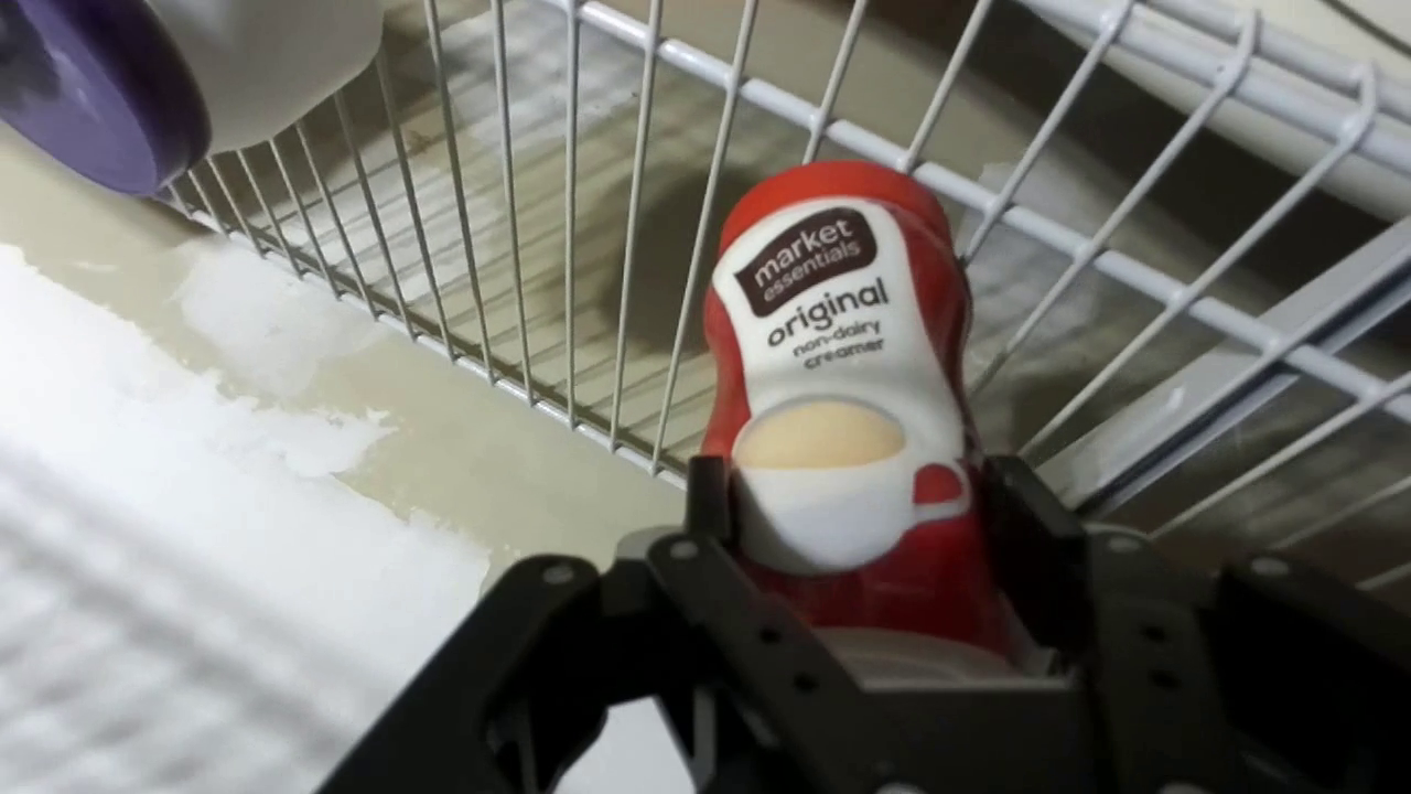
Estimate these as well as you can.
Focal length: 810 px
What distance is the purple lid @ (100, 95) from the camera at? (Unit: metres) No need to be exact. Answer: About 0.20 metres
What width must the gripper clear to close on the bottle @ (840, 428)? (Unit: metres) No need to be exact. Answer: About 0.05 metres
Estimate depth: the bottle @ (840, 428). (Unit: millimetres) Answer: About 155 millimetres
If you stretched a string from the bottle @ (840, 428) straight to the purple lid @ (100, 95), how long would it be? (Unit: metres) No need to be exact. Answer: About 0.19 metres
